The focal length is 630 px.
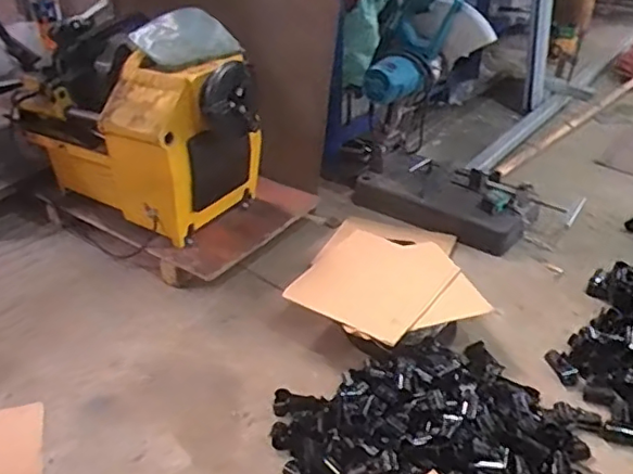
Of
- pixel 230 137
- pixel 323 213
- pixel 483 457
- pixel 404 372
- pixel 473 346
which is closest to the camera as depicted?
pixel 483 457

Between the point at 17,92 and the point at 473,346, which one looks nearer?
the point at 473,346

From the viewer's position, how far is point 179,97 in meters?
1.276

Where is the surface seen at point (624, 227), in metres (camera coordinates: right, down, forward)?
(0.778, -0.025, 1.599)

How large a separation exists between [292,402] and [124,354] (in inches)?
15.05

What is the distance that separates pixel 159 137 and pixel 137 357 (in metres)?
0.454

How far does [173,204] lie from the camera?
53.18 inches

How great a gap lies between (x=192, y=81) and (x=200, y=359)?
0.568m

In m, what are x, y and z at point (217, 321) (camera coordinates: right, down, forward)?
(-0.216, 0.185, 1.372)

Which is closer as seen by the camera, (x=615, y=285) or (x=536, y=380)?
(x=536, y=380)

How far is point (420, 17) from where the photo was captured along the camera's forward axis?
62.00 inches

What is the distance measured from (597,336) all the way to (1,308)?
1.239 meters

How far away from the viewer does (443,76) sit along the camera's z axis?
5.382 feet

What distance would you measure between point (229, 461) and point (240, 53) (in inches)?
35.93

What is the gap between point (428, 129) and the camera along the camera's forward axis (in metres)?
2.131

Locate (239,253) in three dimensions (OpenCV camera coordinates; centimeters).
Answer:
(-17.8, 3.8, 144.9)

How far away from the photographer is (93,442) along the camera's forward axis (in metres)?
1.103

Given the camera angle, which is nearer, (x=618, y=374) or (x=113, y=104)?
(x=618, y=374)

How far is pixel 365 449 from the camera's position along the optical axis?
3.310 feet

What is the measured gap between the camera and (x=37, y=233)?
161.8 cm

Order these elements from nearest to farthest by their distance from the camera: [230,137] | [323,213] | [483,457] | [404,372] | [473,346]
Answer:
[483,457] < [404,372] < [473,346] < [230,137] < [323,213]

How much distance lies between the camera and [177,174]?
4.298 feet

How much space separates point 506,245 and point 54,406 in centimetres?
107.1
